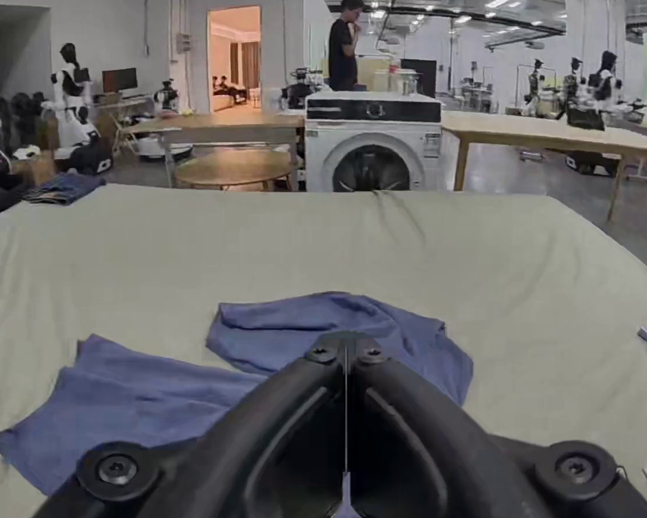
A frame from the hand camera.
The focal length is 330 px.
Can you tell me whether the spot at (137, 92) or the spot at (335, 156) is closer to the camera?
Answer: The spot at (335, 156).
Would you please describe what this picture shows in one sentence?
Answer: A black gripper is held over a bed-like surface with a pale cover and crumpled blue cloth on it, with a white front-loading machine, wooden tables, a standing person and robots in the large room behind.
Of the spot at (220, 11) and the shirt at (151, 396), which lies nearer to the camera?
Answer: The shirt at (151, 396).
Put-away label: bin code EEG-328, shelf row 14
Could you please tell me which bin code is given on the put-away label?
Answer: The bin code on the label is EEG-328.
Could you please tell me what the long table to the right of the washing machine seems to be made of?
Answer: Light-coloured wood
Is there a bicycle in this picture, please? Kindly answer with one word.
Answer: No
